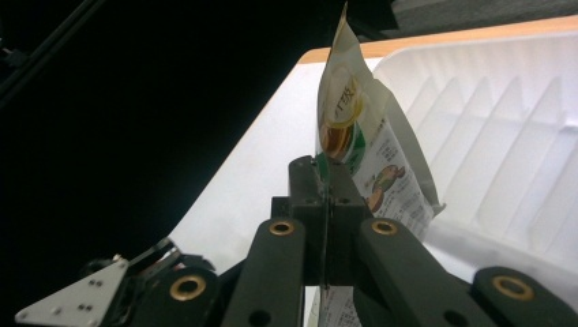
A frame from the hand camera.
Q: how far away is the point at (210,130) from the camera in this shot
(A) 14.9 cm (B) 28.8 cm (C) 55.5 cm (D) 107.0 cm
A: (D) 107.0 cm
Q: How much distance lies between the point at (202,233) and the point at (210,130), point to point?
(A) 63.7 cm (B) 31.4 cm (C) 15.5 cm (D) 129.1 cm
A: (A) 63.7 cm
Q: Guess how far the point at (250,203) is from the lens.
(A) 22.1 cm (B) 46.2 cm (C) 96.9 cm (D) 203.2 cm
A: (B) 46.2 cm
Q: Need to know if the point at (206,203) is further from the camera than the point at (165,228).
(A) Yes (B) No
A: (B) No
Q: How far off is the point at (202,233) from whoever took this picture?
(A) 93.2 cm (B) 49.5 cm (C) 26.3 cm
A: (B) 49.5 cm
